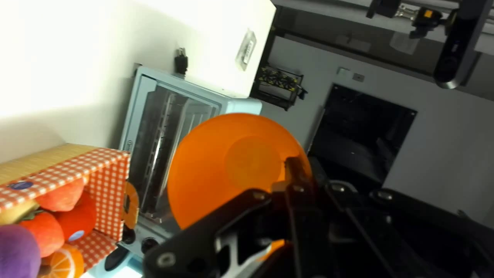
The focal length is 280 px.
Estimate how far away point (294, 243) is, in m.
0.086
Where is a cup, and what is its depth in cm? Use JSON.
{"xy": [216, 162], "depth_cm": 18.2}
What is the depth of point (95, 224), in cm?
45.7
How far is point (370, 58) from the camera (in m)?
3.752
